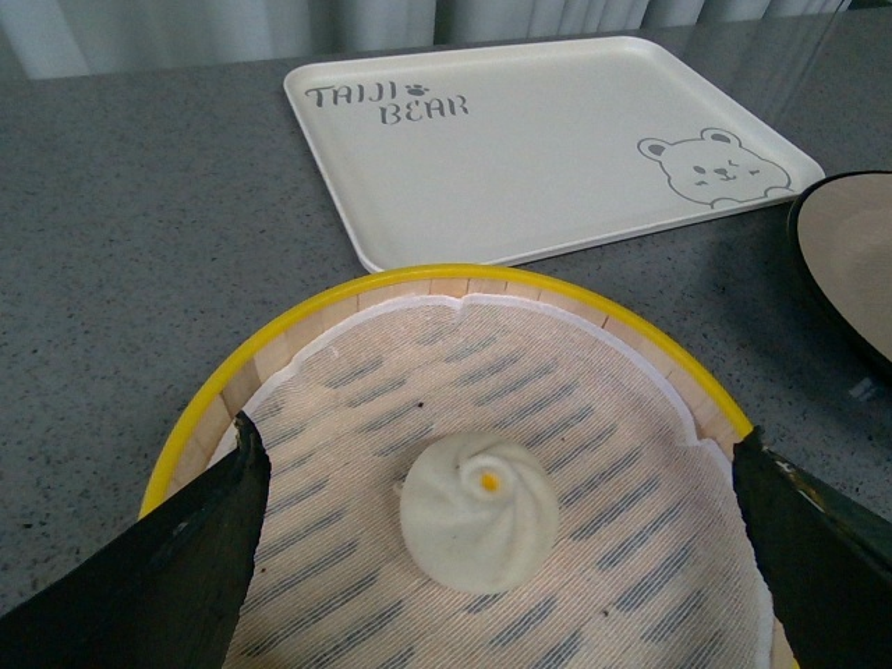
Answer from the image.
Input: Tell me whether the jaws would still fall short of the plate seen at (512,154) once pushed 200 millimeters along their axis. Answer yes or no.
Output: Yes.
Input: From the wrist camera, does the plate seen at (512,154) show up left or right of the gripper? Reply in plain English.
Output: From the hand's current position, the plate seen at (512,154) is to the right.
